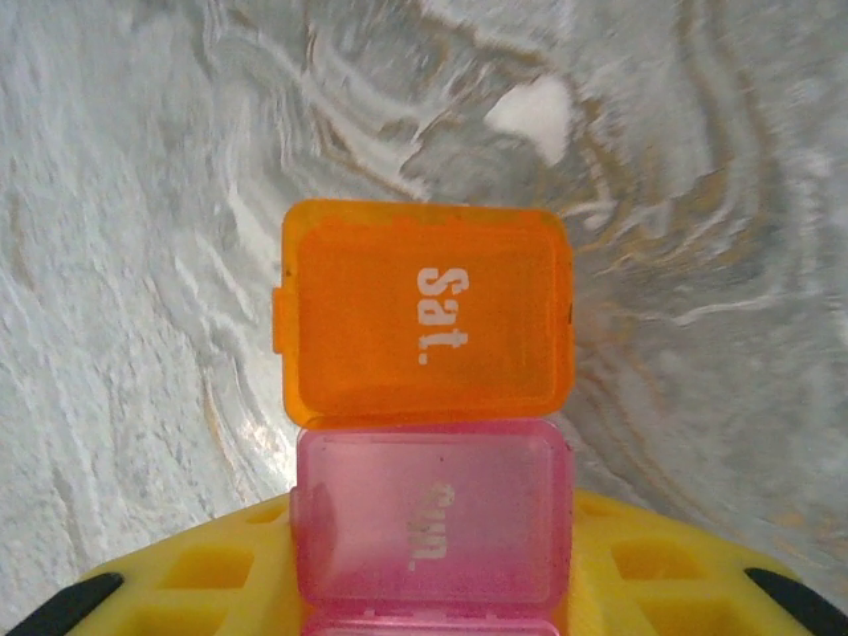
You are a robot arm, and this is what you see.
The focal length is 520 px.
### Can the hand, opened 0.8 inches, get around the lid at column 422, row 312? (Y/N)
N

